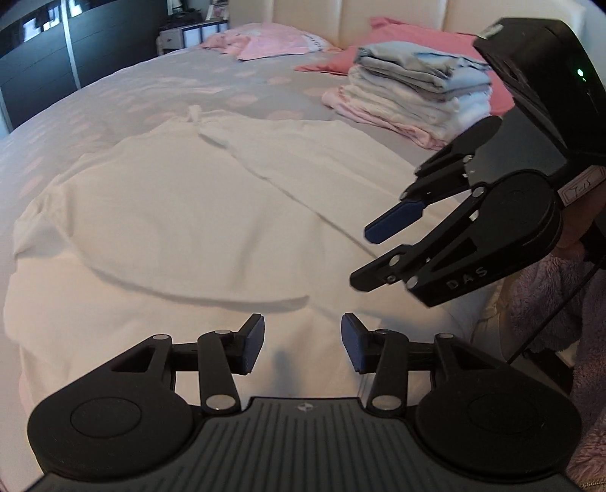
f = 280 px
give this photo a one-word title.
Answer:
laundry
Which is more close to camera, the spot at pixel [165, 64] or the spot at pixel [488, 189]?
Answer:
spot at pixel [488, 189]
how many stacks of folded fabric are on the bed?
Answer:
just one
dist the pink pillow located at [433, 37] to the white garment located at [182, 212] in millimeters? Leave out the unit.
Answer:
775
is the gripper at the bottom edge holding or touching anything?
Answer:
no, its jaws are open and there's nothing between them.
